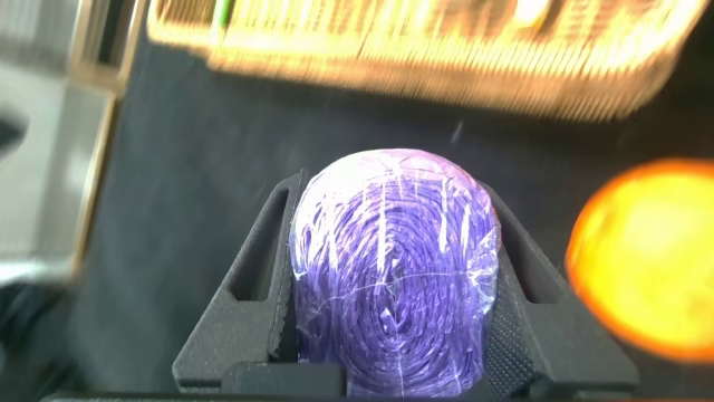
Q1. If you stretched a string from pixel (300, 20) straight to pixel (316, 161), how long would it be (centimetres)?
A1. 12.6 centimeters

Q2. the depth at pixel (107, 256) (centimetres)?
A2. 48.4 centimeters

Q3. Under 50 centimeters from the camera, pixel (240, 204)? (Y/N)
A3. Y

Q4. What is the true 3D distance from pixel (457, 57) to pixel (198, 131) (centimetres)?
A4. 31.7 centimeters

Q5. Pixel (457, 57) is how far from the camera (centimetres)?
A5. 16.9 centimeters

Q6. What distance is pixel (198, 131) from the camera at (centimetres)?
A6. 39.7 centimeters

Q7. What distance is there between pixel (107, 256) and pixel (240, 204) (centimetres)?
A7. 27.4 centimeters

